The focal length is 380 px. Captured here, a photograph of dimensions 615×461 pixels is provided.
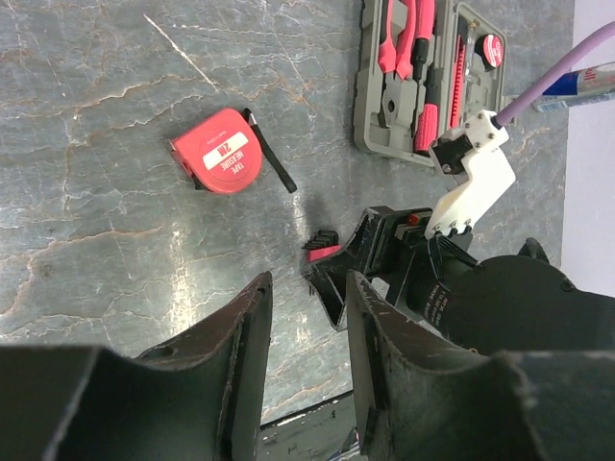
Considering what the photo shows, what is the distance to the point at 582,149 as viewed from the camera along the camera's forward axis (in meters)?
0.713

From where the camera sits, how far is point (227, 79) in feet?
0.983

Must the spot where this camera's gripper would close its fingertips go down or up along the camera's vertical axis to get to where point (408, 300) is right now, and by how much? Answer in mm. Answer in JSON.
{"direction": "down", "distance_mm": 28}

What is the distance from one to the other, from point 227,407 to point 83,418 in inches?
1.59

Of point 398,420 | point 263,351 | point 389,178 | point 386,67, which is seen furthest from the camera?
point 389,178

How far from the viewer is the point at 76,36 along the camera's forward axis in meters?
0.238

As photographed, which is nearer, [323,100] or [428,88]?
[323,100]

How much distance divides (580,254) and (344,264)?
66.6 cm

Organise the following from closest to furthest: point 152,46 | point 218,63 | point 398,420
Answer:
point 398,420 < point 152,46 < point 218,63

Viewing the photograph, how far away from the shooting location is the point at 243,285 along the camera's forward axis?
32.1 centimetres

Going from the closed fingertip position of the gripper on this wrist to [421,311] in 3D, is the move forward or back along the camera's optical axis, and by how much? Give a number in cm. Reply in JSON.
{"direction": "forward", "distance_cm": 10.0}

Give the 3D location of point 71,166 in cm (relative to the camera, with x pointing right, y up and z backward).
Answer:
(-15.6, 4.2, -24.1)

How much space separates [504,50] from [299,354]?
1.614 ft

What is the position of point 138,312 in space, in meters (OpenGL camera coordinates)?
(-0.126, -0.059, -0.271)

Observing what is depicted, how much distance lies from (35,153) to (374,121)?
11.36 inches

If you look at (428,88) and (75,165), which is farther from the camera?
(428,88)

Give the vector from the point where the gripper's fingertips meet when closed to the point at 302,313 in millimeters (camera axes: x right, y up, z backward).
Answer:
(-9, -59, -211)

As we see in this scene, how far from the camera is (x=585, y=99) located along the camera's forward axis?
1.841ft

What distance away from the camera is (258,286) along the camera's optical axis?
12.3 centimetres

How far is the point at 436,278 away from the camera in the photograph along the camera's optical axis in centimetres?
24.0

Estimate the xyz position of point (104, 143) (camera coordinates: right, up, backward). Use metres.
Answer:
(-0.141, 0.059, -0.251)

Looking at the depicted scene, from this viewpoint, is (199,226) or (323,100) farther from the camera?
(323,100)

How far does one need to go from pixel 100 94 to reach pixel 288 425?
321 millimetres

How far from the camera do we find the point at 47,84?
23.1cm

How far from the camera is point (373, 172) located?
40.5cm

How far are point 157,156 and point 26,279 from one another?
0.114 meters

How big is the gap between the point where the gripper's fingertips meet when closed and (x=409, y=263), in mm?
124
